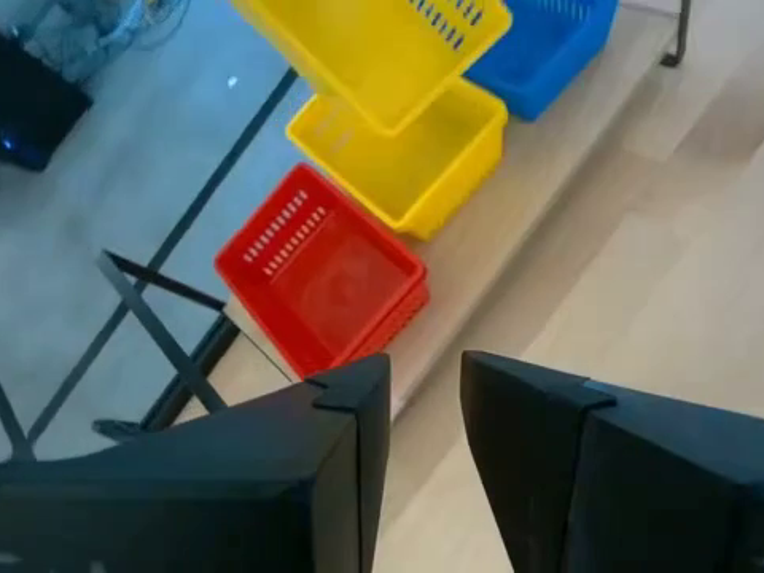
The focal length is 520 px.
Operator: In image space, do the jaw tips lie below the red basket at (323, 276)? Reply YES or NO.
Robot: YES
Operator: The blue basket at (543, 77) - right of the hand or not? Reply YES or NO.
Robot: YES
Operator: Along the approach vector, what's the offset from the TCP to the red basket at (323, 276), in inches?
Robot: 12.9in
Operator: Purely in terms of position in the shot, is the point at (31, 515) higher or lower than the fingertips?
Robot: Lower
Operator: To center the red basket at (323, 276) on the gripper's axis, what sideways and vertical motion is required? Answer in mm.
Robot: Left 53mm / down 85mm
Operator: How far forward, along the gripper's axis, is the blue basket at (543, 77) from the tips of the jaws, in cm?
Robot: 30.4cm
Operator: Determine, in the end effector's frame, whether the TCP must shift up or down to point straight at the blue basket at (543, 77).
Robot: Up
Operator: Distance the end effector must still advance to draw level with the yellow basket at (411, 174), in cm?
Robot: 34.7cm
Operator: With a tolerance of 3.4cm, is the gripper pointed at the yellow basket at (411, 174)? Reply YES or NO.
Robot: YES
